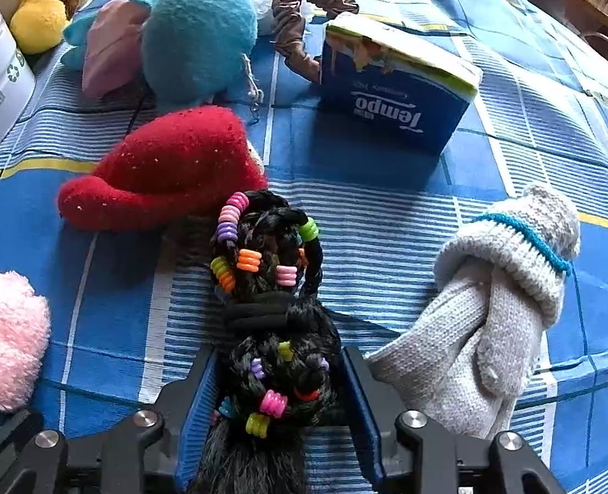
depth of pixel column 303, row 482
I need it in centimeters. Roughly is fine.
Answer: 10
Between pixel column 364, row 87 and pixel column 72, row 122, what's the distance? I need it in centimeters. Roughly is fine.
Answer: 17
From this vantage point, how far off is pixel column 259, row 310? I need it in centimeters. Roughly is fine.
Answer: 10
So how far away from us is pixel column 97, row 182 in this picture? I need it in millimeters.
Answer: 109
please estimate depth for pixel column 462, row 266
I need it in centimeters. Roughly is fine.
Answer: 11
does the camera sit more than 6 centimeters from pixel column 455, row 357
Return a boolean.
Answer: true
